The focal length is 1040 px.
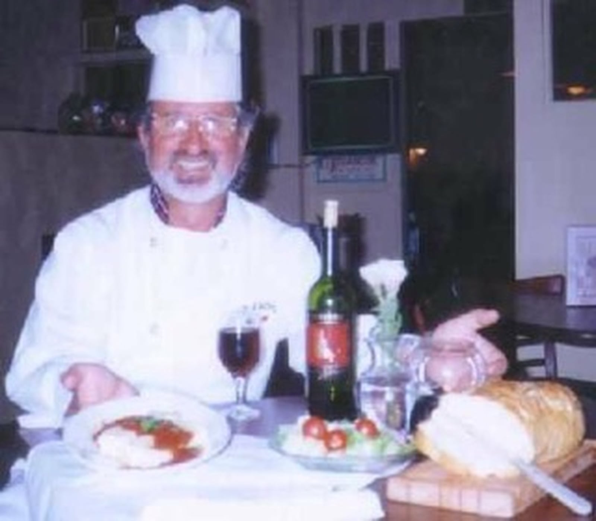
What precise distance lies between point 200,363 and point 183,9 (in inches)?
33.3

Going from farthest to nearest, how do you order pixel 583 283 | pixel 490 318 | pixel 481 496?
pixel 583 283
pixel 490 318
pixel 481 496

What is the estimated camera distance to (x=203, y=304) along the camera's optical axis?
8.08ft

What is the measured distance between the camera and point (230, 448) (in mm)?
1715

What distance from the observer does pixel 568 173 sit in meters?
5.66

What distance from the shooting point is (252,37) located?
7.45 meters

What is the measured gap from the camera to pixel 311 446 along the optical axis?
1603 millimetres

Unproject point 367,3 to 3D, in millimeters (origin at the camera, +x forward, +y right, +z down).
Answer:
(7031, 471, -1743)

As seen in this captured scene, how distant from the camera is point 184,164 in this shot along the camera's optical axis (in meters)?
2.47

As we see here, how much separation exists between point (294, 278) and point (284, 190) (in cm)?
490

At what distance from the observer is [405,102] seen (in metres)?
7.15

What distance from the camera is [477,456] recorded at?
1451 millimetres

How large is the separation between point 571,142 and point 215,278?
3626 millimetres

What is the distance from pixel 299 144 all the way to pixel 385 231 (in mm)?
896

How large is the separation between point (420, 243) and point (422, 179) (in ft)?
1.50

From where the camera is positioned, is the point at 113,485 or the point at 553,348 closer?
the point at 113,485

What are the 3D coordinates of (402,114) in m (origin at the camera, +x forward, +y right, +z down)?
(7.12, 0.72, -1.00)

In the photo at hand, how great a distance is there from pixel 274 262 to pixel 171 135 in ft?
1.34

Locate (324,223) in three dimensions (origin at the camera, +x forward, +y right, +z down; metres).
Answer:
(1.95, 0.05, -0.07)

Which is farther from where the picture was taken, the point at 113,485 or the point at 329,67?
the point at 329,67

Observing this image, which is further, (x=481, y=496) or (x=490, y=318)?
(x=490, y=318)

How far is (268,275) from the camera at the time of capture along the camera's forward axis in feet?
8.52

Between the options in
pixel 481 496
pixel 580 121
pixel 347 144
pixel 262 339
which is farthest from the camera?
pixel 347 144
